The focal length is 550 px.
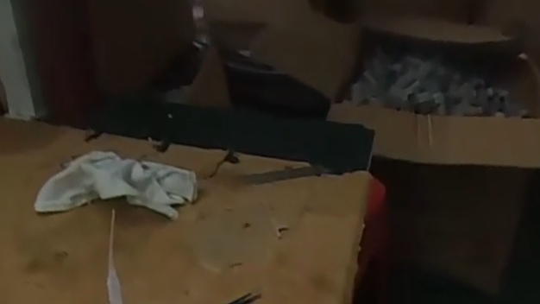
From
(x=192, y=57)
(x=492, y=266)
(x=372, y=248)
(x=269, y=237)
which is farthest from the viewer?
(x=492, y=266)

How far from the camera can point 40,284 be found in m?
0.407

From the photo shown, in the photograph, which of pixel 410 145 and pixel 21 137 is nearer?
pixel 21 137

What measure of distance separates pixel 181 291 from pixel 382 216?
2.888 feet

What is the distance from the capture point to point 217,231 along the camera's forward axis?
0.468m

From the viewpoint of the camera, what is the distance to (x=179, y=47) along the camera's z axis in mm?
1014

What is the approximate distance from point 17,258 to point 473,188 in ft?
3.400

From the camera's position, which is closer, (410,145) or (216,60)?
(216,60)

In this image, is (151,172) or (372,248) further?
(372,248)

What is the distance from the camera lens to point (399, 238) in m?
1.299

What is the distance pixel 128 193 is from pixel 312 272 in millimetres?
165

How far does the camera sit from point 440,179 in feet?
3.812

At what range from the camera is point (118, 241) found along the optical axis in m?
0.453

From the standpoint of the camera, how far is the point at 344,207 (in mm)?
507

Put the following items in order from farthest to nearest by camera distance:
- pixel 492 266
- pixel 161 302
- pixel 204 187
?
pixel 492 266
pixel 204 187
pixel 161 302

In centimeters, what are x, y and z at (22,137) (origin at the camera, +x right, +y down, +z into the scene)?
(-27.2, -1.6, 60.3)

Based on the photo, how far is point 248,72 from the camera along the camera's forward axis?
1.247 m

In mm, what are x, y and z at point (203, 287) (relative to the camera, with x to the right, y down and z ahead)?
(-50, 101, 410)

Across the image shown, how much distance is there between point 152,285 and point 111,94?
329mm

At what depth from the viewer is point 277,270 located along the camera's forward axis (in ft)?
1.394

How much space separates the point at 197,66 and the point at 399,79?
85.5cm

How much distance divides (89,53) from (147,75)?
1.469ft

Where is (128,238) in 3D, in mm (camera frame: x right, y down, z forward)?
(-118, 72, 455)
